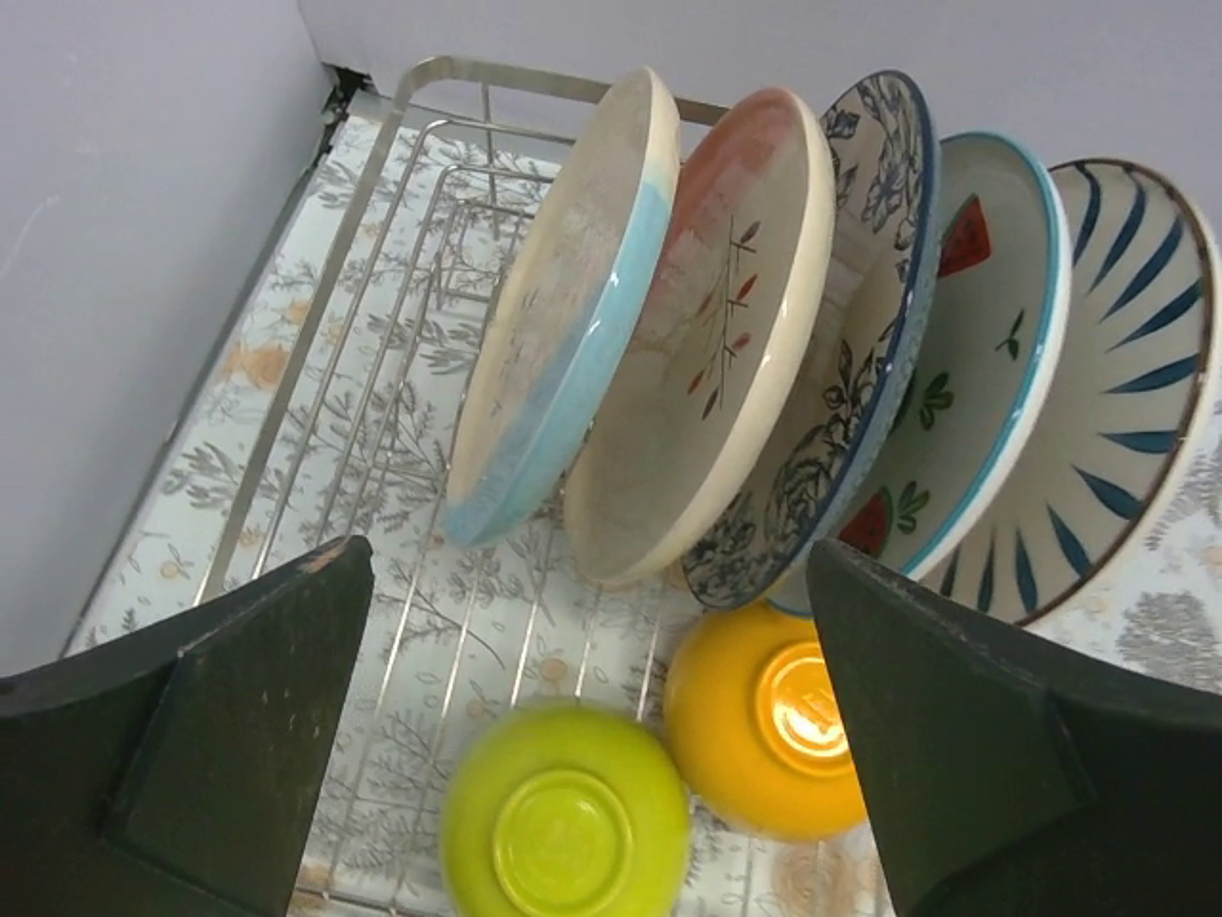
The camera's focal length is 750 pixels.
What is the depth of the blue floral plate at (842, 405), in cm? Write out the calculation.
True size ~ 17.3 cm
Edges: (756, 599), (916, 87)
Size in the image = sqrt((916 - 756)**2 + (599 - 87)**2) = 536 px
Distance from the camera = focal length * true size / size in the image = 750 * 17.3 / 536 = 24.2 cm
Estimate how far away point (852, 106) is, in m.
0.30
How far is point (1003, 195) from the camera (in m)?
0.26
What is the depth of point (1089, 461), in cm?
25.7
